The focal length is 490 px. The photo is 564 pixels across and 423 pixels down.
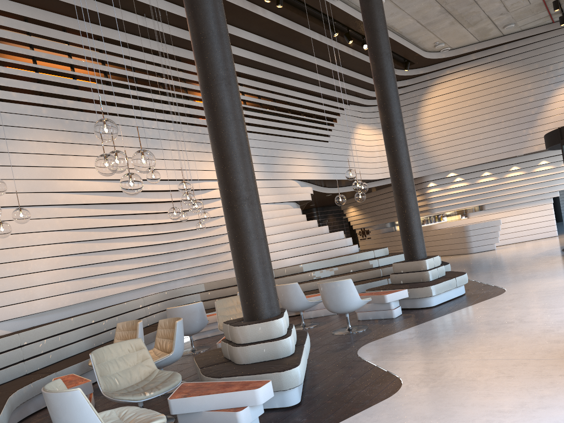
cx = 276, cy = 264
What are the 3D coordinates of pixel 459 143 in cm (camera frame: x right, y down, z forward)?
(568, -375, 1510)

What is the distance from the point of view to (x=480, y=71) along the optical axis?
14.6 m

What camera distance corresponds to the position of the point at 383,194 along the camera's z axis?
17971 mm

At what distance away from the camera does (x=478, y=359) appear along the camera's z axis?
14.8 ft

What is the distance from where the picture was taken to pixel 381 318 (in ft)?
24.1

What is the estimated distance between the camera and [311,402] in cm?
421

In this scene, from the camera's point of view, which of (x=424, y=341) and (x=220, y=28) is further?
(x=424, y=341)

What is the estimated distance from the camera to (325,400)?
419 cm

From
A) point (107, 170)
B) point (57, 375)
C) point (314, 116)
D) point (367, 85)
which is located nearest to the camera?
point (107, 170)

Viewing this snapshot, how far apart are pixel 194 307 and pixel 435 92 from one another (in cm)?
1166

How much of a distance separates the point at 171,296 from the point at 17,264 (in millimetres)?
3476

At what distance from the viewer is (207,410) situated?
3.69m

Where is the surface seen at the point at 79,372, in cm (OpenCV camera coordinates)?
(-253, 139, 623)

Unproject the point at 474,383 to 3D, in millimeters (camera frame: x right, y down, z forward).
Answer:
(1599, 961, 3919)

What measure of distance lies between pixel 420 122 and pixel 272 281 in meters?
12.6

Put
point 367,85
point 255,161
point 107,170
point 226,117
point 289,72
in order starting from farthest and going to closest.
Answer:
1. point 367,85
2. point 289,72
3. point 255,161
4. point 226,117
5. point 107,170

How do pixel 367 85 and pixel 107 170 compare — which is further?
pixel 367 85

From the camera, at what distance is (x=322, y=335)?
6953mm

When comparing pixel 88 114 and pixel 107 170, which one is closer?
pixel 107 170

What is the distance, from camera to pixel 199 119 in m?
9.41

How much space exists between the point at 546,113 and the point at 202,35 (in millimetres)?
12986

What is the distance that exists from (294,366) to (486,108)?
13.5 metres

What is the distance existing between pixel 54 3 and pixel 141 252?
13.0 feet
